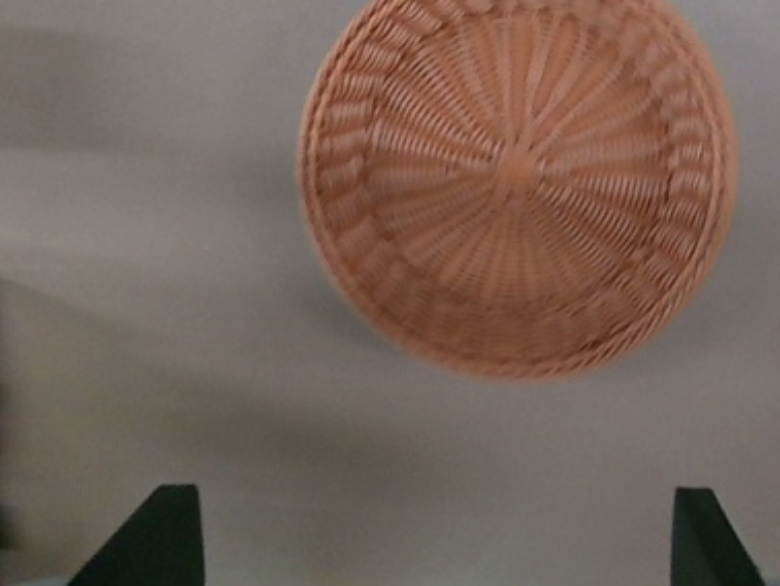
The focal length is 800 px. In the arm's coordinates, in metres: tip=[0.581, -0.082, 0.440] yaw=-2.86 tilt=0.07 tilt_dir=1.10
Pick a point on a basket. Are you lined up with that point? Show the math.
Basket: at (518, 161)
Where the gripper would land: (509, 190)
Gap right in the picture ≈ 0.007 m
Gap up in the picture ≈ 0.022 m
Picture right, in the arm's axes = (cos(yaw), sin(yaw)) = (cos(-2.86), sin(-2.86)) = (-0.961, -0.278)
Picture up, in the arm's axes = (-sin(yaw), cos(yaw)) = (0.278, -0.961)
Move = gap right * picture right + gap up * picture up = 0.007 * (-0.961, -0.278) + 0.022 * (0.278, -0.961) = (-0.001, -0.023) m
Goal = tip + move = (0.581, -0.082) + (-0.001, -0.023) = (0.580, -0.105) m
Distance to move = sqrt((-0.001)^2 + (-0.023)^2) = 0.023 m
Lined up (within 0.02 m)? 0.023 >= 0.02, so no
